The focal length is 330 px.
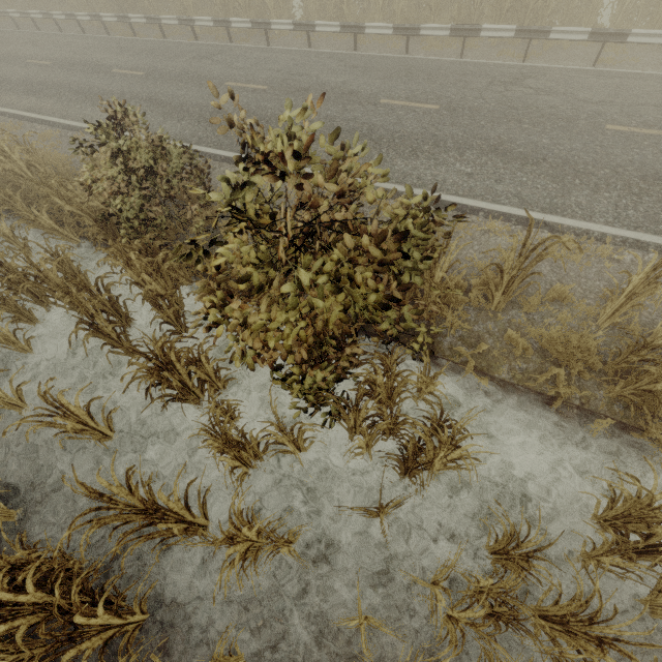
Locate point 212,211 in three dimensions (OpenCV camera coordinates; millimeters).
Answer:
(-2832, -2856, 7914)

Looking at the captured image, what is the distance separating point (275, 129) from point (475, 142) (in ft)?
22.7

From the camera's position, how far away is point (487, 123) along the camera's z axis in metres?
8.66

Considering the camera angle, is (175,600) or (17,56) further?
(17,56)

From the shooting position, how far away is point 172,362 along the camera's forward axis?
5.15 m

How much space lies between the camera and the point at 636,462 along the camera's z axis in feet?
15.5

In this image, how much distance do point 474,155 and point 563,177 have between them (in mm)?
1996

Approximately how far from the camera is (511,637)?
12.7 feet

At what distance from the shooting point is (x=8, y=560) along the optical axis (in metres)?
3.68

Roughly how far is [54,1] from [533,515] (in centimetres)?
3494

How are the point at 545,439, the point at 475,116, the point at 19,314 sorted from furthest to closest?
the point at 475,116, the point at 19,314, the point at 545,439

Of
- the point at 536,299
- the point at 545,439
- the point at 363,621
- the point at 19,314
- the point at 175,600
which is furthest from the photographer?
the point at 19,314

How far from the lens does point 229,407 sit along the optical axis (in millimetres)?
5000

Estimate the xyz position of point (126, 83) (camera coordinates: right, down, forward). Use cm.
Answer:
(-785, -951, 1271)

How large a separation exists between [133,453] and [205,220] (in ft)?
17.2

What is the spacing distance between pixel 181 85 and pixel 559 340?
14.5 metres

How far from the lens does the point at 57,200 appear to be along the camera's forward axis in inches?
282

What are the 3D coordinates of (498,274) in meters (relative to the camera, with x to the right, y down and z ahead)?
(3.19, -1.08, 6.32)

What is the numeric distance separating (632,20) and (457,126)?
30.8ft

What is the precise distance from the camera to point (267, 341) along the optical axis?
366 centimetres

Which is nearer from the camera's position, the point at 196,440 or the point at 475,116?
the point at 196,440

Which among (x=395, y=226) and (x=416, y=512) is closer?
(x=395, y=226)

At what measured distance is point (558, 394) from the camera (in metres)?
5.16
